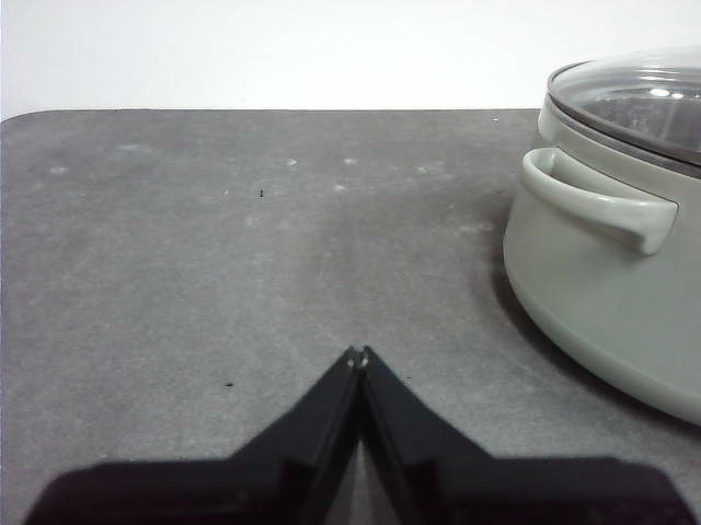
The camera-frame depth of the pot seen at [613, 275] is 23.6 cm.
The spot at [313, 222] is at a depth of 42.9 cm.
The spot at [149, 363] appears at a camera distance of 28.4 cm.
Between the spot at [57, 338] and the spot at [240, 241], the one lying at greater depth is the spot at [240, 241].
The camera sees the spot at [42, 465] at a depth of 22.9 cm.
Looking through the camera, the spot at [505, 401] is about 27.0 cm away.
